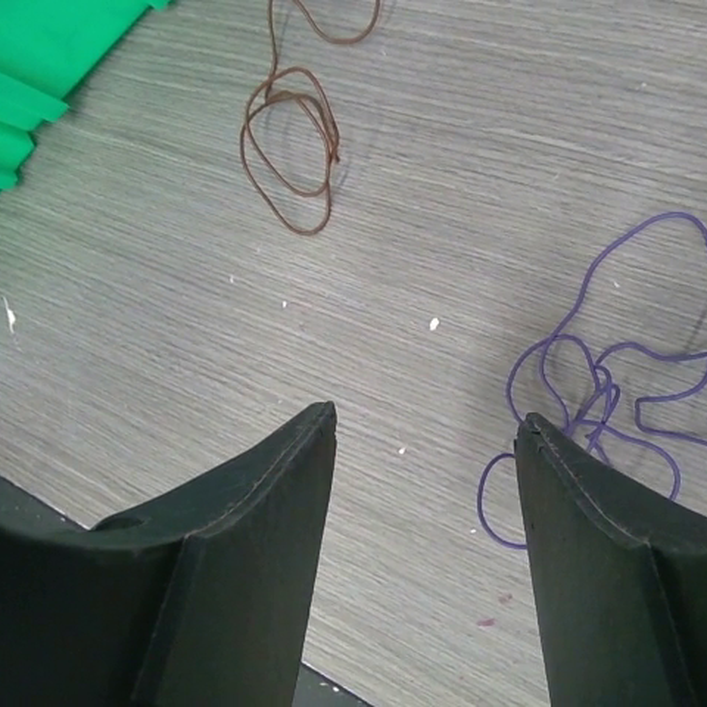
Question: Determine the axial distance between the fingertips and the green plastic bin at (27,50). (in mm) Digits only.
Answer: 215

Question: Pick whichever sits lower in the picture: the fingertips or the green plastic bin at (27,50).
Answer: the fingertips

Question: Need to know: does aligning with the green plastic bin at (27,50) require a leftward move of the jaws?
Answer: yes

